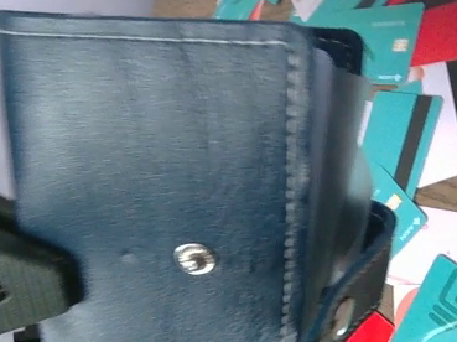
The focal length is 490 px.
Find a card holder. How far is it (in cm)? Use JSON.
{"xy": [175, 151], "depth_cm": 10.0}
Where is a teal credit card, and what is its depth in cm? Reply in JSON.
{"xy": [387, 30], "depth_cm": 33.5}
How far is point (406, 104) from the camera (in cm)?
31.7
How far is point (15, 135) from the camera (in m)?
0.11
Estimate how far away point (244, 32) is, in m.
0.09
